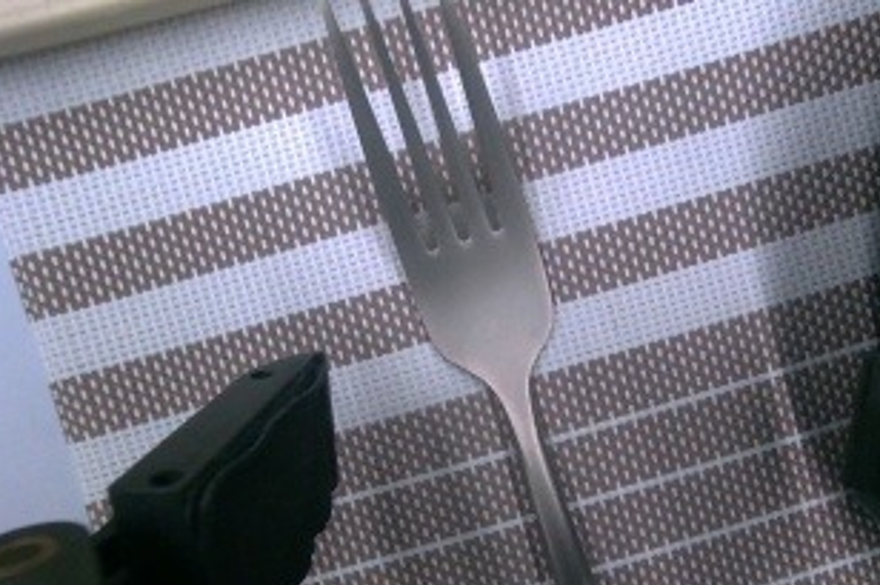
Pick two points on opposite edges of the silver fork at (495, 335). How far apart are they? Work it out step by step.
Physical size ≈ 2.0 cm
Edges: (441, 353), (550, 319)
Apparent size = sqrt((550 - 441)^2 + (353 - 319)^2) = 114 px
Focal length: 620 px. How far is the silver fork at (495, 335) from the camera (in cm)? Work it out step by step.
Depth = focal length * physical size / apparent size = 620 * 2.0 / 114 = 10.9 cm
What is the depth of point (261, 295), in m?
0.110
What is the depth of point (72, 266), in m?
0.108
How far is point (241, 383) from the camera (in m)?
0.082
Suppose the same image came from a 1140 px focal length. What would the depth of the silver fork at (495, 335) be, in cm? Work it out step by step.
Depth = focal length * physical size / apparent size = 1140 * 2.0 / 114 = 20.0 cm
